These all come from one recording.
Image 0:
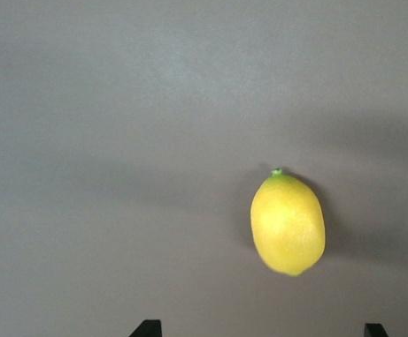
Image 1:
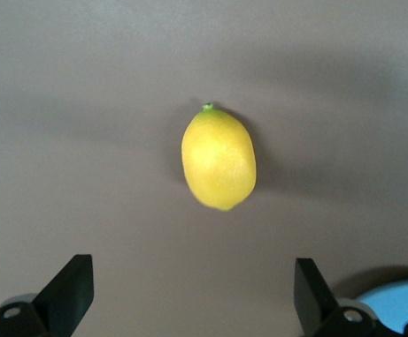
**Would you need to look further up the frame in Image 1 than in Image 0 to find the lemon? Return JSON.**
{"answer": "yes"}

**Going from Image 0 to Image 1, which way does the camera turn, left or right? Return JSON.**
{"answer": "right"}

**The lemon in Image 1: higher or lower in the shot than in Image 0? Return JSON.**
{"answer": "higher"}

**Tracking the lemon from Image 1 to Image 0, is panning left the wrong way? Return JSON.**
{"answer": "yes"}

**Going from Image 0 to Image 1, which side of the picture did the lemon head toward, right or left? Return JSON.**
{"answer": "left"}

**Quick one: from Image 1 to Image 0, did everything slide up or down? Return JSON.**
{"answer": "down"}

